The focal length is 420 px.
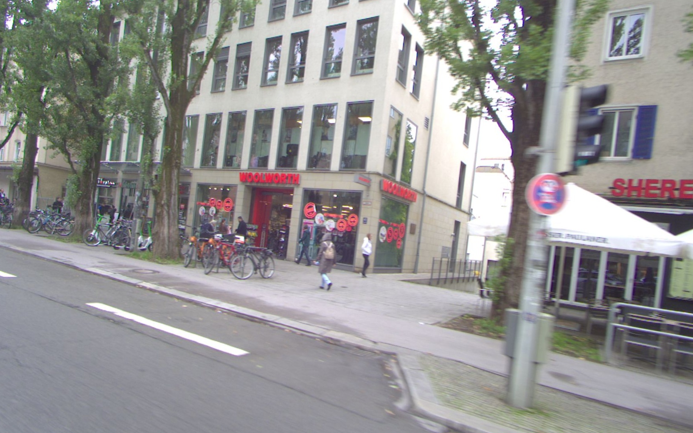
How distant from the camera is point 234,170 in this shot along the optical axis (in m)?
22.5

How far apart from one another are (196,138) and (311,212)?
11326 mm

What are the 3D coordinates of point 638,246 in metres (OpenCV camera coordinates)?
(5.66, 0.58, 8.26)

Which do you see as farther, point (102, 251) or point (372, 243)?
point (372, 243)

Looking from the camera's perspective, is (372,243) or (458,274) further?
(458,274)

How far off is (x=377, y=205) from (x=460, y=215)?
1263 cm

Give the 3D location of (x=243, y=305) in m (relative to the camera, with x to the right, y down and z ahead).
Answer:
(-2.07, 1.72, 8.31)

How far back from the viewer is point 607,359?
6955mm

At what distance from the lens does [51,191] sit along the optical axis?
116 ft

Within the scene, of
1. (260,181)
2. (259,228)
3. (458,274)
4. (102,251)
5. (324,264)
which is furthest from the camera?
(458,274)

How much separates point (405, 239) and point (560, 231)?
12532 millimetres

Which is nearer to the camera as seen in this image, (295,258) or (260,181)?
(295,258)

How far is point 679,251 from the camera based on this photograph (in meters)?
8.01

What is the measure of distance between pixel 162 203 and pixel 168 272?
12.6ft

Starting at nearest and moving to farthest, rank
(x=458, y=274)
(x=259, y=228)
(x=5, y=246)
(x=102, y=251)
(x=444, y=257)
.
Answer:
(x=5, y=246) → (x=102, y=251) → (x=259, y=228) → (x=458, y=274) → (x=444, y=257)

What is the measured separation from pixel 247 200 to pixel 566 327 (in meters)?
16.5

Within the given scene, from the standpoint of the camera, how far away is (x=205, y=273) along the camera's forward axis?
475 inches

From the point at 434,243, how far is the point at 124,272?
18.2m

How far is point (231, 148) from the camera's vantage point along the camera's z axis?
80.3 ft

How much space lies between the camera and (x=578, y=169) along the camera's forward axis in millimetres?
4296

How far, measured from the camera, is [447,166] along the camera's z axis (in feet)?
85.3

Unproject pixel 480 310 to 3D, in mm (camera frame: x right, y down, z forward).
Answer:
(3606, 2433, 11259)

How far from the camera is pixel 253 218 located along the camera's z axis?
22.7 m
